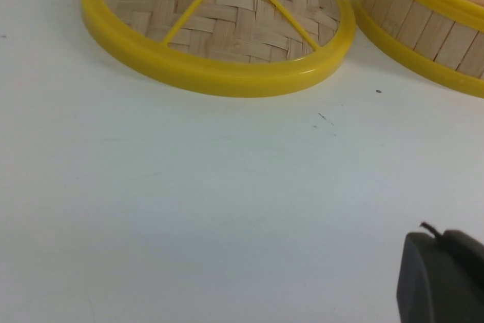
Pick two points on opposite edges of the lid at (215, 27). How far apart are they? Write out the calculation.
Real size ≈ 21.2 cm
Opposite edges: (86, 27), (355, 27)
Size in the image = 355 - 86 = 269 px
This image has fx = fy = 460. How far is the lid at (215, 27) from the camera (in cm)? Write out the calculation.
Distance from the camera = focal length · real size / size in the image = 460 · 21.2 / 269 = 36.3 cm
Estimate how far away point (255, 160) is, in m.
0.284
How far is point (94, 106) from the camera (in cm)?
29.1
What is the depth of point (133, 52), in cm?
31.4
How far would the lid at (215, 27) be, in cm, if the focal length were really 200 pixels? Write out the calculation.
Distance from the camera = focal length · real size / size in the image = 200 · 21.2 / 269 = 15.8 cm
